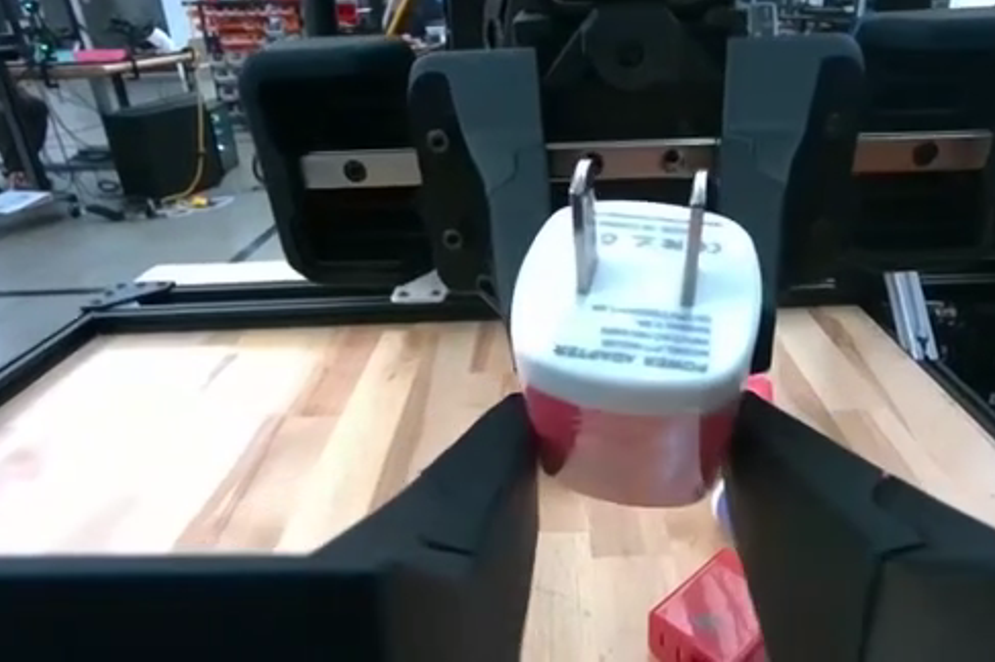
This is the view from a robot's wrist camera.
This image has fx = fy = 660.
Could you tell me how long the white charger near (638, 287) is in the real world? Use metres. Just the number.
0.043
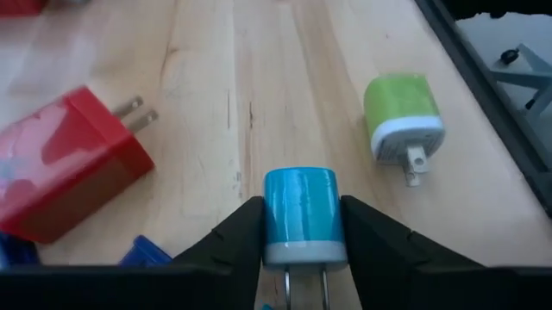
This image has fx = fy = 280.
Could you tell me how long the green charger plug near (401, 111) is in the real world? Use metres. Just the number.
0.054
